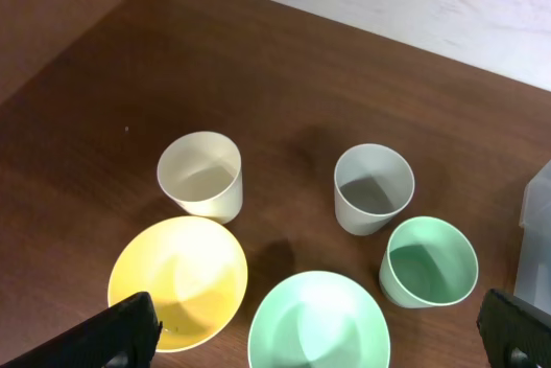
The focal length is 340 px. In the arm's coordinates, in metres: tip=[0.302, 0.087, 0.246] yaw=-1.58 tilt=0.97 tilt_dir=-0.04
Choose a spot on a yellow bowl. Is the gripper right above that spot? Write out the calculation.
Yellow bowl: at (181, 262)
Going straight down, the gripper lands at: (303, 357)
Offset right in the picture ≈ -0.131 m
Offset up in the picture ≈ 0.087 m
Picture right, in the arm's axes = (cos(yaw), sin(yaw)) = (cos(-1.58), sin(-1.58)) = (-0.009, -1.000)
Picture up, in the arm's axes = (-sin(yaw), cos(yaw)) = (1.000, -0.009)
Move = offset right × picture right + offset up × picture up = -0.131 × (-0.009, -1.000) + 0.087 × (1.000, -0.009) = (0.088, 0.130) m
Goal = tip + move = (0.302, 0.087) + (0.088, 0.130) = (0.390, 0.217) m
Distance to move = √(0.088² + 0.130²) = 0.157 m
Lined up (within 0.02 m)? 0.157 ≥ 0.02, so no
